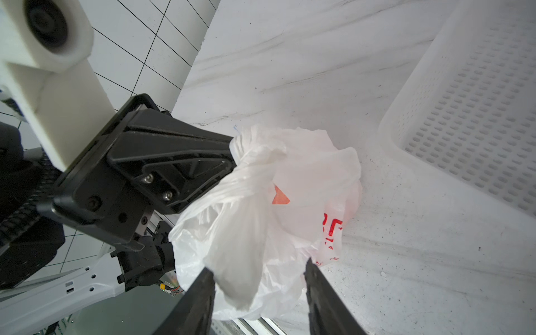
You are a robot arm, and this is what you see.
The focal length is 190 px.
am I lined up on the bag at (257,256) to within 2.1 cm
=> yep
